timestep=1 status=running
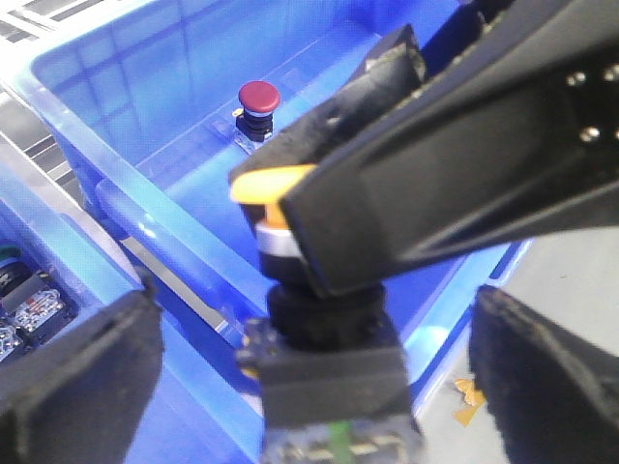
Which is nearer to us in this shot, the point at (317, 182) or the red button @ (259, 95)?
point at (317, 182)
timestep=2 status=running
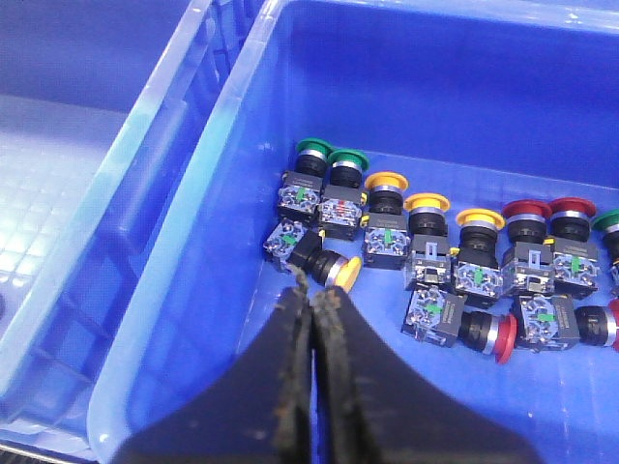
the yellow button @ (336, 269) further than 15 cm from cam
Yep.
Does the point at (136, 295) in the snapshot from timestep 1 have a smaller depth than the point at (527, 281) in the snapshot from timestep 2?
Yep.
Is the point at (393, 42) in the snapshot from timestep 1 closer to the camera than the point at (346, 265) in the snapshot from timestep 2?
Yep.
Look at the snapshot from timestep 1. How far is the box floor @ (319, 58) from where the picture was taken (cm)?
58.3
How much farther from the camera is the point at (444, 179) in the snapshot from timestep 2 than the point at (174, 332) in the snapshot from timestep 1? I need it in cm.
21.5
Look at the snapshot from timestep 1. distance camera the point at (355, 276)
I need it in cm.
8.9
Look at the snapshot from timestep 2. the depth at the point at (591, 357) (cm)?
36.0
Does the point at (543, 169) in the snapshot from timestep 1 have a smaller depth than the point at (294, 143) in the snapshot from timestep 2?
Yep.
